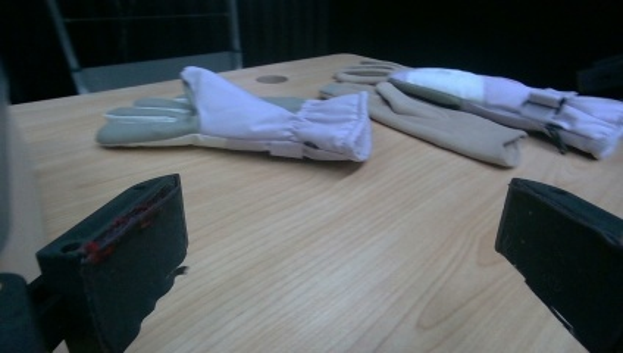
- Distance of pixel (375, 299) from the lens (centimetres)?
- 15.7 cm
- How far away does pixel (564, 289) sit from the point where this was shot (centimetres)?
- 6.8 cm
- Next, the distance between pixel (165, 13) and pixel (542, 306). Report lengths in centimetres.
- 120.9 cm
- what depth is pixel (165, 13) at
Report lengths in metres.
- 1.029 m
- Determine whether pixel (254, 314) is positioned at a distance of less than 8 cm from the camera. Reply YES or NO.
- NO
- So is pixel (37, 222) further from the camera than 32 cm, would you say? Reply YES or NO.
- NO
